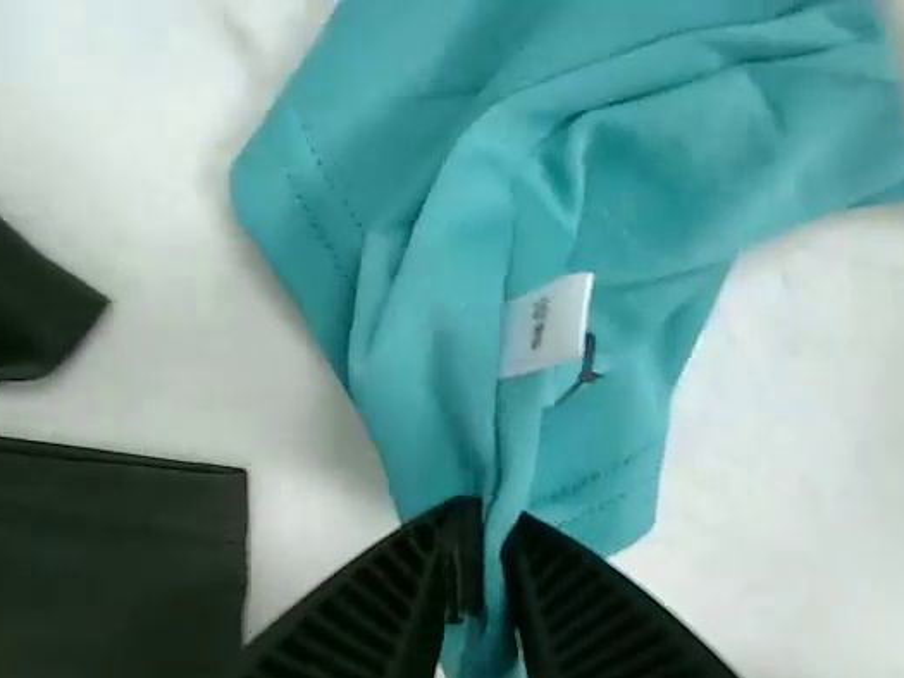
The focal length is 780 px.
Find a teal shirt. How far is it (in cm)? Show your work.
Position in the image: (631, 191)
Opposite edges: (293, 76), (678, 375)
Size in pixels = √((678 - 293)² + (375 - 76)²) = 487 px
Actual size ≈ 10.0 cm
Distance = focal length · actual size / size in pixels = 780 · 10.0 / 487 = 16.0 cm
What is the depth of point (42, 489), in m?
0.19
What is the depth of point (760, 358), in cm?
17.6
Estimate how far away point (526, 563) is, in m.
0.12
